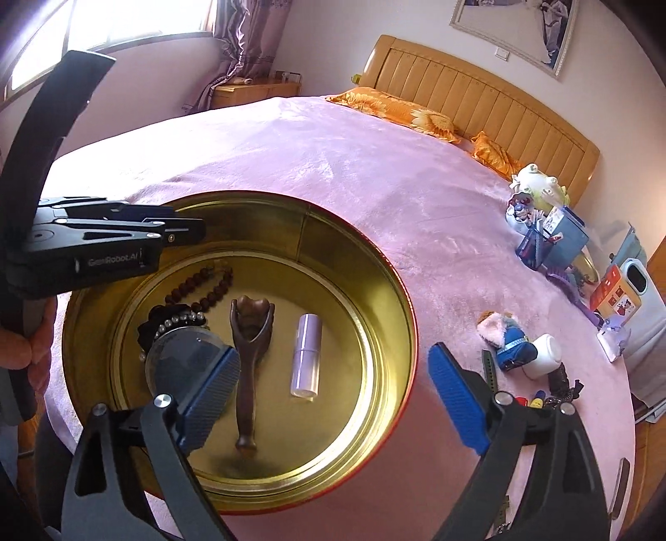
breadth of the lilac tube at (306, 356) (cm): 2
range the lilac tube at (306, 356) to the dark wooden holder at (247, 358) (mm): 51
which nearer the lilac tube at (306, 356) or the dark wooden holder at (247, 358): dark wooden holder
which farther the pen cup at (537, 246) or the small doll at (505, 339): pen cup
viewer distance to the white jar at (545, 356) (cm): 26
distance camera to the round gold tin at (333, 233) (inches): 10
